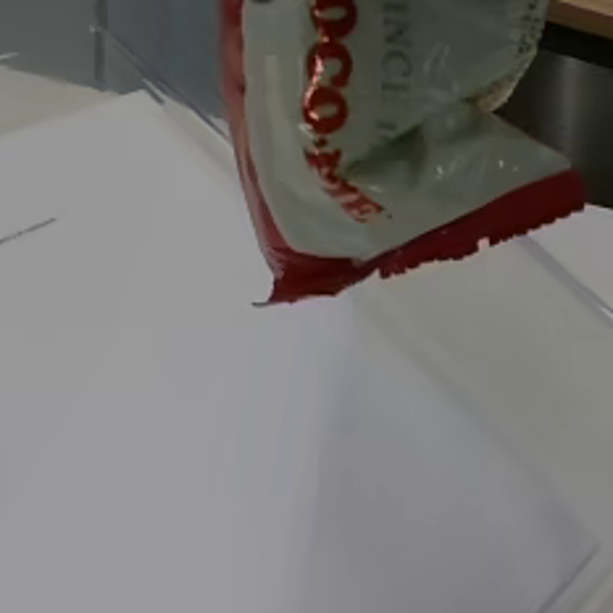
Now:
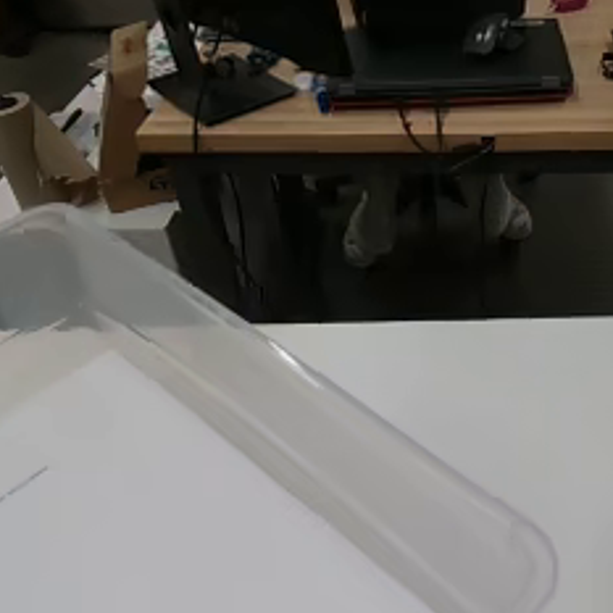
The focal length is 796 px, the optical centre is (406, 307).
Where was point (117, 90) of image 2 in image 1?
out of view
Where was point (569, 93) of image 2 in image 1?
out of view
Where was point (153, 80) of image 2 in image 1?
out of view
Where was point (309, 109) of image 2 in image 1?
out of view
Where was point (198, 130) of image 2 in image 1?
out of view
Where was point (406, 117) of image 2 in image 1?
out of view
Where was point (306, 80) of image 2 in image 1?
out of view
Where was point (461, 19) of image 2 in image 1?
out of view
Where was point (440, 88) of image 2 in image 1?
out of view
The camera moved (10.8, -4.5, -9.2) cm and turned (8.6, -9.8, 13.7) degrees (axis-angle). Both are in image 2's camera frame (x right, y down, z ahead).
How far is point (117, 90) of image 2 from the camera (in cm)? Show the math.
Same point in image 1: out of view, so can't triangulate
Depth by eye ~ 127.4 cm
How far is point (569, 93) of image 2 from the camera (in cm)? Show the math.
Same point in image 1: out of view, so can't triangulate
Depth by eye ~ 117.4 cm
